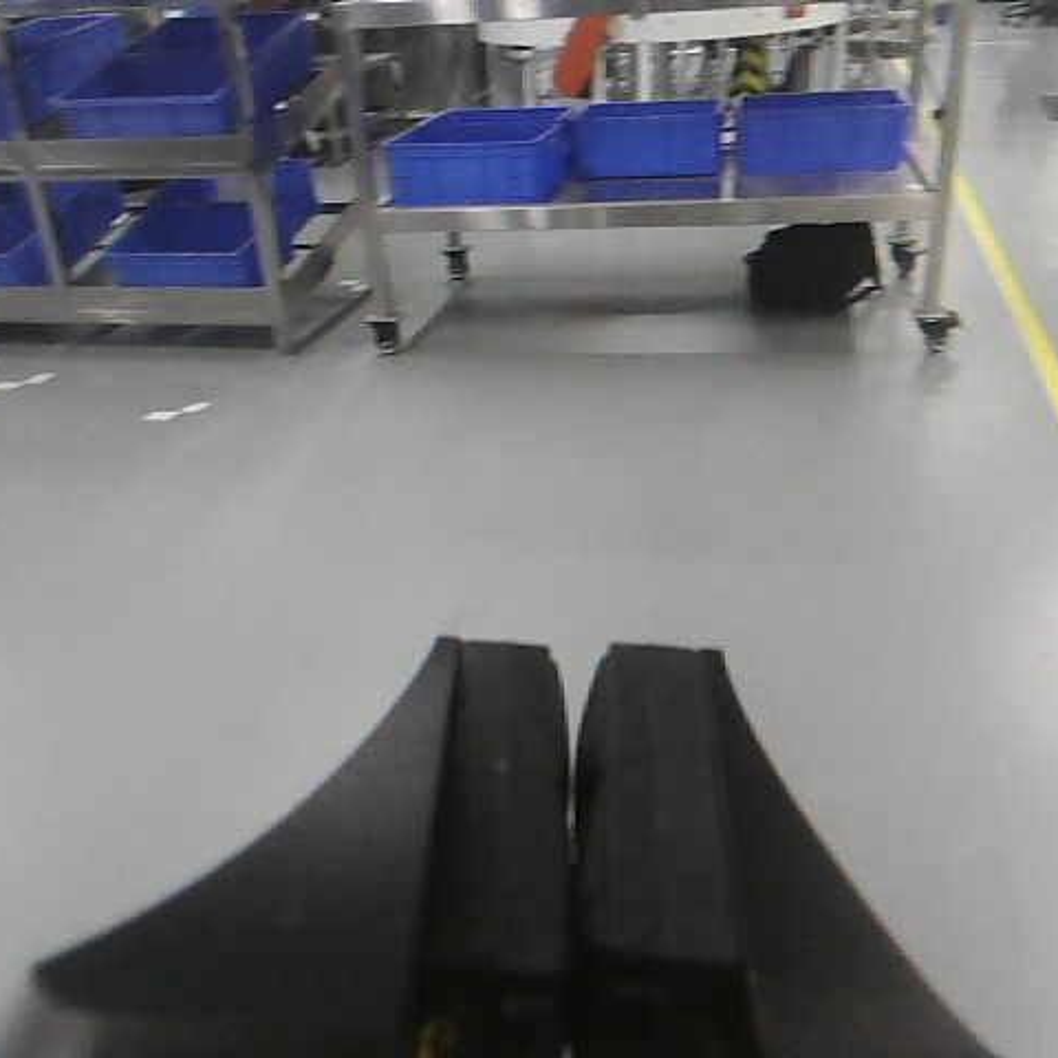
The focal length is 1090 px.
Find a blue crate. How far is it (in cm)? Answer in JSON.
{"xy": [814, 131], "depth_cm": 295.1}
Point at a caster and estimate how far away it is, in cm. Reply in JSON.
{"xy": [935, 325], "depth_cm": 271.6}
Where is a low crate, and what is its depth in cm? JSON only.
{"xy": [499, 153], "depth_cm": 283.1}
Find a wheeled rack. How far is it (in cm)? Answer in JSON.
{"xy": [915, 192], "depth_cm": 261.3}
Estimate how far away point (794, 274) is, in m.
3.064
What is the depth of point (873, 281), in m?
3.138
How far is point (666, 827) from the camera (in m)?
0.086
